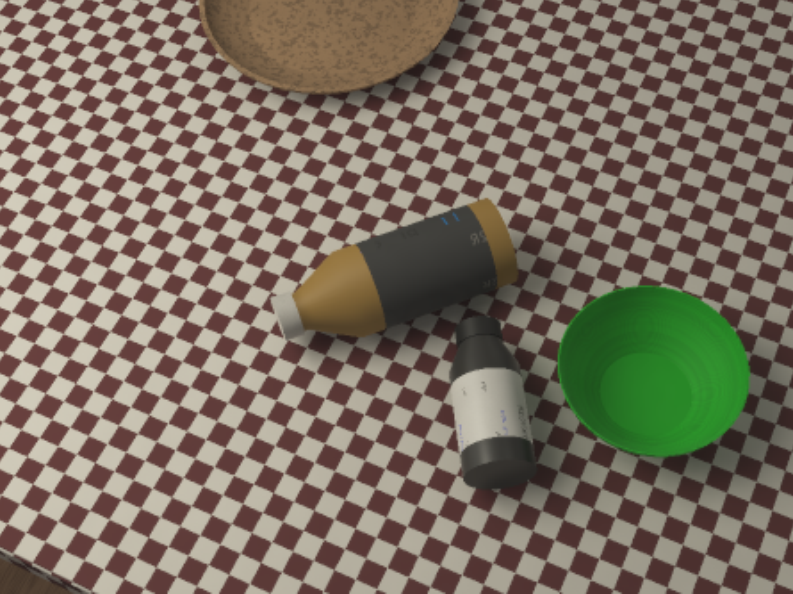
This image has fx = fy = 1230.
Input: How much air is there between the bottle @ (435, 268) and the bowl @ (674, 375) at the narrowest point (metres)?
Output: About 0.05m.
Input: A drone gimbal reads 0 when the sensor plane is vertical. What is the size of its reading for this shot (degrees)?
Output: About 59°.
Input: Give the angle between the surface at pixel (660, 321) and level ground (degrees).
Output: About 47°.
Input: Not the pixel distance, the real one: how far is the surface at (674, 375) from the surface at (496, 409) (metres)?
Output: About 0.13m.
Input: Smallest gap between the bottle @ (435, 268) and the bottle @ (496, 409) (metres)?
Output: About 0.02m.
